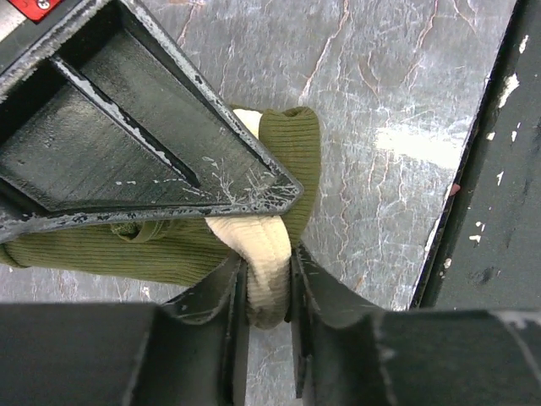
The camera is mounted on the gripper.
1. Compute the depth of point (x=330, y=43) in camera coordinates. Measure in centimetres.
About 14.7 centimetres.
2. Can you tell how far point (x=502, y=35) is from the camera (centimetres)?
About 12.9 centimetres.
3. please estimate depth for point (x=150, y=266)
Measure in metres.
About 0.164 metres.
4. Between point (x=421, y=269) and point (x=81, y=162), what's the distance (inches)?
About 5.1 inches.
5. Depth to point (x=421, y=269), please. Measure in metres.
About 0.139 metres.
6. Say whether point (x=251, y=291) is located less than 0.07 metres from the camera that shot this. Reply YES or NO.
NO.
